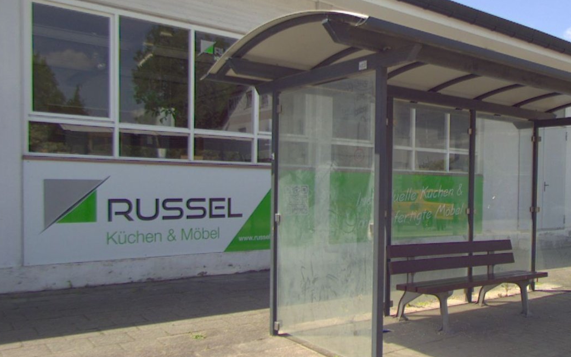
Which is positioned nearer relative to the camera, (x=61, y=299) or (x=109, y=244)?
(x=61, y=299)

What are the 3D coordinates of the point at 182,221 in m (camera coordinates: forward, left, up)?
(7.98, 1.42, -0.59)

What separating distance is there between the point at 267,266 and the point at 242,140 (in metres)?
1.91

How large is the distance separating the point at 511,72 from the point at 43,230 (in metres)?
5.69

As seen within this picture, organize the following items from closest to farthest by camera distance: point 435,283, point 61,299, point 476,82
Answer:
1. point 476,82
2. point 61,299
3. point 435,283

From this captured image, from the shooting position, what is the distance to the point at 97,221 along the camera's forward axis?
7399mm

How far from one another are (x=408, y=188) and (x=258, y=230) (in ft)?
10.9

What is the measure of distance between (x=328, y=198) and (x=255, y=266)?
173cm

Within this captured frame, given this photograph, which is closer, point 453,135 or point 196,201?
point 196,201

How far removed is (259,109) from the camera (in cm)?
865

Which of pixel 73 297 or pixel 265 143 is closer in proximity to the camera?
pixel 73 297

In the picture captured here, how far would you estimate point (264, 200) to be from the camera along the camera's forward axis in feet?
28.4

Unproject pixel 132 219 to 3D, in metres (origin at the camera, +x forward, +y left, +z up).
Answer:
(7.61, 2.00, -0.53)

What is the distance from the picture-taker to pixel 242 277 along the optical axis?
7955 mm

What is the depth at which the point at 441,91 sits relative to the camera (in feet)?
19.5

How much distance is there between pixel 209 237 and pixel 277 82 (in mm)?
3890

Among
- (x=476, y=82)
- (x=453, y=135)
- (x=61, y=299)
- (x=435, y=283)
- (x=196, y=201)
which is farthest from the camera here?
(x=453, y=135)

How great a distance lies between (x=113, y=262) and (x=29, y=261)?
0.94m

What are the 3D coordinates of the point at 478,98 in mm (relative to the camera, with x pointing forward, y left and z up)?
(6321, -2322, 935)

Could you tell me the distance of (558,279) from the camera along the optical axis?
739cm

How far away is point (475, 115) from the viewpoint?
6.28m

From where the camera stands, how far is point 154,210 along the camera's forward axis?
7770 millimetres

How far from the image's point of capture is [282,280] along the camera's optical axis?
758 cm
